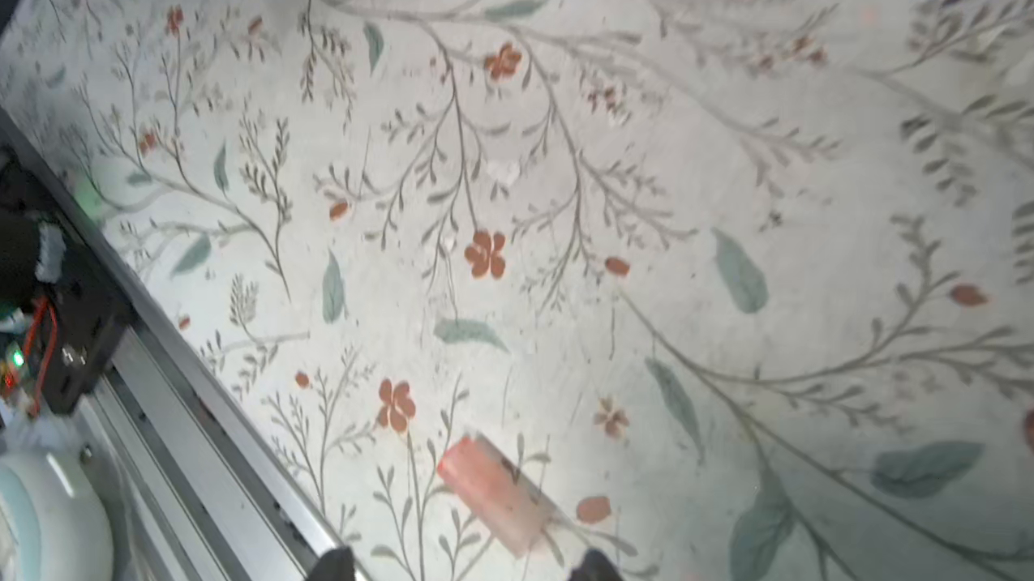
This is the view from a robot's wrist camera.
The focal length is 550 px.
Let's figure out how wide the loose pinkish pen cap is.
(1) 17.9 cm
(2) 2.0 cm
(3) 8.7 cm
(4) 4.2 cm
-> 2
please estimate depth for the clock
(1) 84.4 cm
(2) 25.0 cm
(3) 46.0 cm
-> 2
